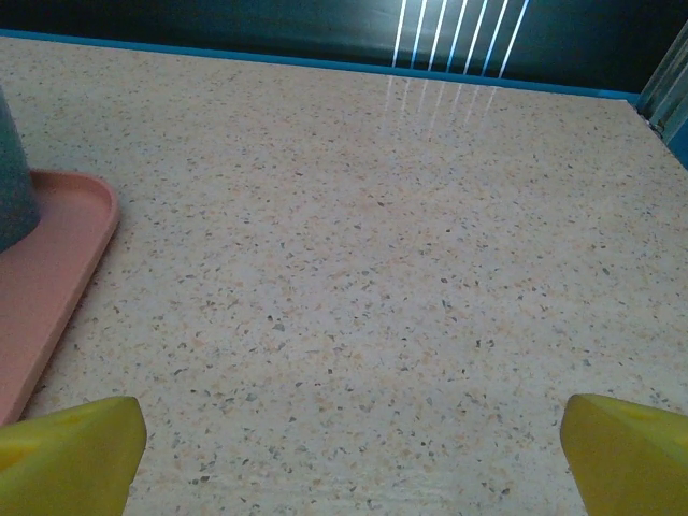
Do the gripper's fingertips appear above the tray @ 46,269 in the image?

No.

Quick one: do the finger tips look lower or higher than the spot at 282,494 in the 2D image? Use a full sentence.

The finger tips are higher in the 2D image.

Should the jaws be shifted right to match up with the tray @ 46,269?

No

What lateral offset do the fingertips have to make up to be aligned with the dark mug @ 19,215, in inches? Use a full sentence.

The off-center distance of the dark mug @ 19,215 from the gripper centerline is 6.3 in to the left.

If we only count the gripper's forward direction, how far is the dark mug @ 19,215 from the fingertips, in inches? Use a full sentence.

The remaining forward travel before the fingers are even with the dark mug @ 19,215 is 4.9 in.

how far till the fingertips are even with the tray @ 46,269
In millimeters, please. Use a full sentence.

The along-axis distance from the fingertips to the tray @ 46,269 works out to 110 mm.

